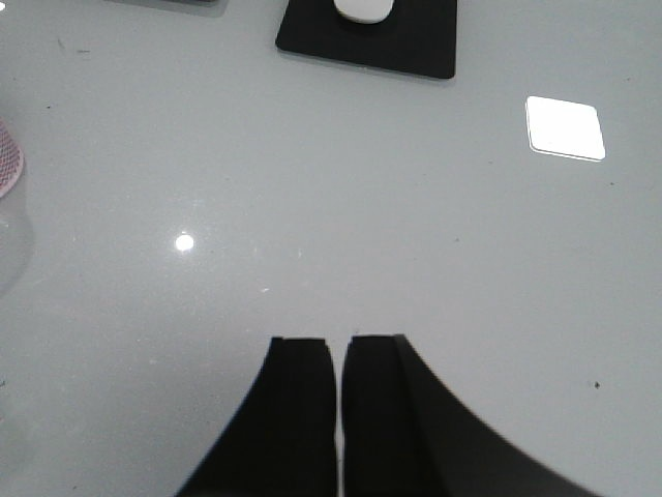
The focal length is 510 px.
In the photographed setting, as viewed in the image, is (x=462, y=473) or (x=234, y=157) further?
(x=234, y=157)

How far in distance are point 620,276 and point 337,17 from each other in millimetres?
333

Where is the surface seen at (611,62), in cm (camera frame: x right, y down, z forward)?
(27.4, -16.7, 49.5)

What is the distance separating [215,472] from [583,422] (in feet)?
0.961

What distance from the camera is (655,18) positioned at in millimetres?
547

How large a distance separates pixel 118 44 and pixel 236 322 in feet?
0.926

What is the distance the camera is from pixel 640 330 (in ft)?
1.107

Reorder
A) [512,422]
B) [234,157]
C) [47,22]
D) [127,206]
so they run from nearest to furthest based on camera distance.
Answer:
[512,422]
[127,206]
[234,157]
[47,22]

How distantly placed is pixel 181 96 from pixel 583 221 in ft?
1.075

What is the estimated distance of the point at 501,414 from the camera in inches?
11.74

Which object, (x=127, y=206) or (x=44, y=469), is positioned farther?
(x=127, y=206)

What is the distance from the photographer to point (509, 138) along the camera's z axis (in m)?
0.424

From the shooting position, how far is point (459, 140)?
16.46 inches

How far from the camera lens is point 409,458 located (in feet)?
0.252

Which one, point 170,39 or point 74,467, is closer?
point 74,467

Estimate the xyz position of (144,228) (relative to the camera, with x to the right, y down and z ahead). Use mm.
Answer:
(-123, -6, 344)

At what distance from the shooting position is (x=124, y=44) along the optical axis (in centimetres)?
44.3

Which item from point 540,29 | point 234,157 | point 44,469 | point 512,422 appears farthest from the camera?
point 540,29

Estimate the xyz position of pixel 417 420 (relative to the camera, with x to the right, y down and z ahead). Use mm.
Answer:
(14, 30, 82)

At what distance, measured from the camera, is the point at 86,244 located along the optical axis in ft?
1.092

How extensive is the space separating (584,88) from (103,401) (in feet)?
1.519

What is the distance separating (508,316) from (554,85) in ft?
0.815

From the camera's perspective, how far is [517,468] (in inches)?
2.75
